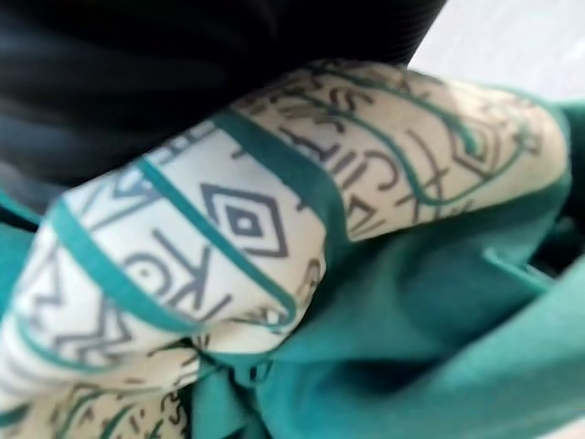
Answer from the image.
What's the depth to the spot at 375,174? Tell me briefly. That's 67 mm.
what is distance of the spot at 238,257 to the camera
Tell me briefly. It's about 63 mm away.
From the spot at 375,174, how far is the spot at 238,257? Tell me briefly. Estimated: 37 mm.
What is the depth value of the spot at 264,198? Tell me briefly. Approximately 63 mm.
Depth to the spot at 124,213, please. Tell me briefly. Roughly 62 mm from the viewpoint.
